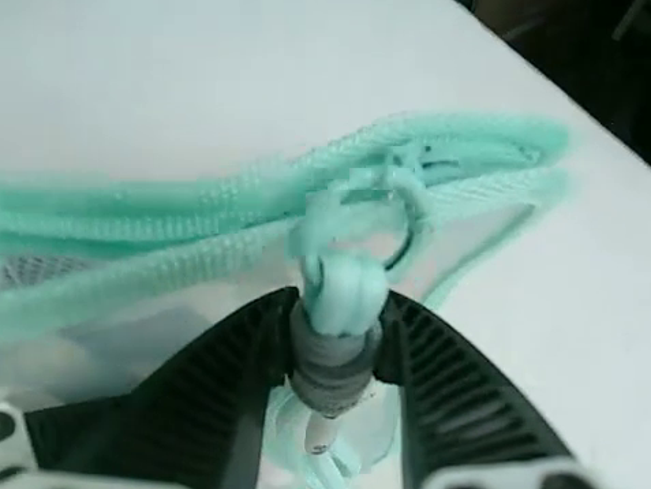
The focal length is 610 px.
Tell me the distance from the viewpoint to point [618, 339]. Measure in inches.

Roughly 14.1 inches.

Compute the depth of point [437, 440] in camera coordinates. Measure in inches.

Estimated at 3.5 inches.

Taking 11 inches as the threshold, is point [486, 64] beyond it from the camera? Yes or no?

yes

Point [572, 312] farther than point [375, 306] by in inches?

Depth difference is 9.5 inches.

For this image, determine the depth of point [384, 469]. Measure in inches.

It's roughly 11.2 inches from the lens.

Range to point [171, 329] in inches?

12.2 inches from the camera.

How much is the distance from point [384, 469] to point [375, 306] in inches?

Just about 7.4 inches.

